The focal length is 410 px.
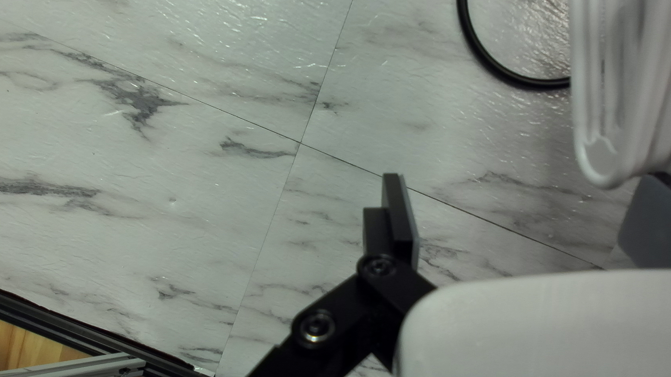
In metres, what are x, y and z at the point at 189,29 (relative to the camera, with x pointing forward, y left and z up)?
(0.365, 0.129, 0.141)

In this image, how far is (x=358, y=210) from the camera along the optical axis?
391 mm

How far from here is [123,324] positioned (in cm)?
44.7

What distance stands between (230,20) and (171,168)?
0.488ft

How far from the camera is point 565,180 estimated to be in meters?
0.37

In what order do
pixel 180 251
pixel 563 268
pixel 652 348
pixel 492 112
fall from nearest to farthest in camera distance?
1. pixel 652 348
2. pixel 492 112
3. pixel 563 268
4. pixel 180 251

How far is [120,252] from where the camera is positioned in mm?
426

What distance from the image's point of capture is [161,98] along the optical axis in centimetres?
38.3

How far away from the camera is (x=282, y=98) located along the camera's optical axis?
37.1cm

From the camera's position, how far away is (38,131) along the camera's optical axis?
0.40m

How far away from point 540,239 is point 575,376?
36.1cm

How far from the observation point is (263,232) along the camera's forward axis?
40.5 cm

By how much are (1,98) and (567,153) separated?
531 mm

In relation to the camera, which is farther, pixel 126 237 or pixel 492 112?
pixel 126 237

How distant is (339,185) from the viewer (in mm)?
387

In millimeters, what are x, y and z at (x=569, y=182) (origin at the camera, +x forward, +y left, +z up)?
(366, -214, 6)

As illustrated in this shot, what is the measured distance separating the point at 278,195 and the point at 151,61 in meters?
0.17

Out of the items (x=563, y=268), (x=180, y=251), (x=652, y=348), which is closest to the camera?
(x=652, y=348)

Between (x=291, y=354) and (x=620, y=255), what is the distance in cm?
40.3

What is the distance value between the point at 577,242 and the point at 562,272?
3.3 cm

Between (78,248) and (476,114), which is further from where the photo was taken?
(78,248)

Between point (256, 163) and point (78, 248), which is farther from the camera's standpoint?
point (78, 248)

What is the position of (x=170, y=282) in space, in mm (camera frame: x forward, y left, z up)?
(429, 172, -98)
